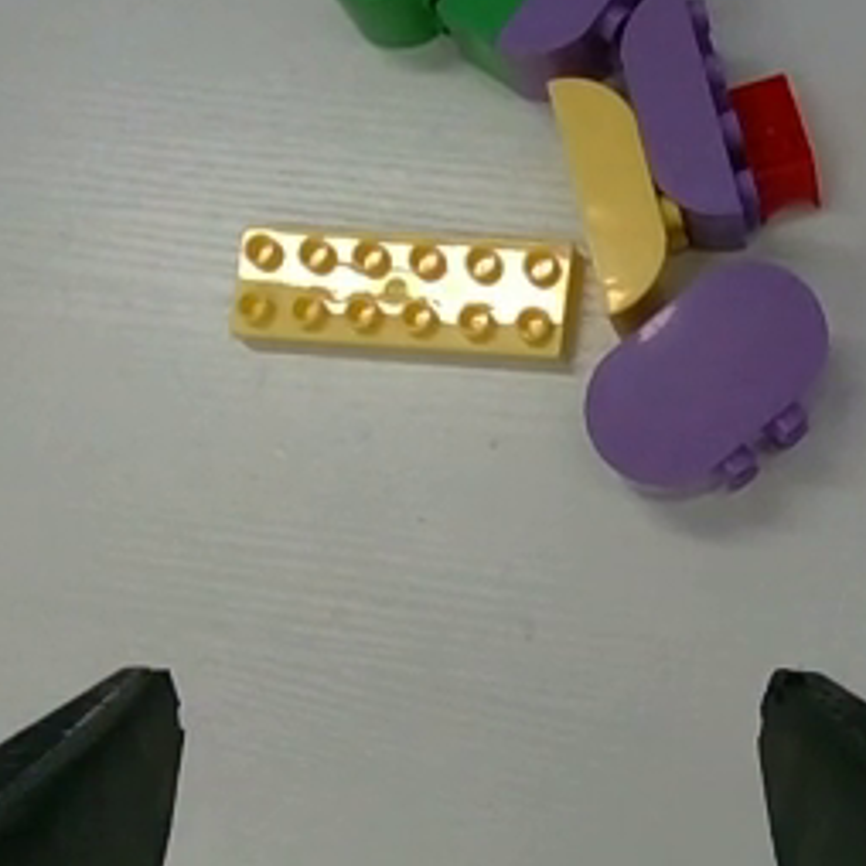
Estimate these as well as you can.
If objects were handed over in order from the top of the image to the bottom, which of the long yellow lego at pixel (410, 281) or the small red lego at pixel (772, 141) would be handed over last? The long yellow lego.
Scanning the image column by column from right to left, which do you reach first, the small red lego at pixel (772, 141) or the long yellow lego at pixel (410, 281)? The small red lego.
If the image were mirrored left to right before planning, on which side, left or right, would the small red lego at pixel (772, 141) appear? Left.
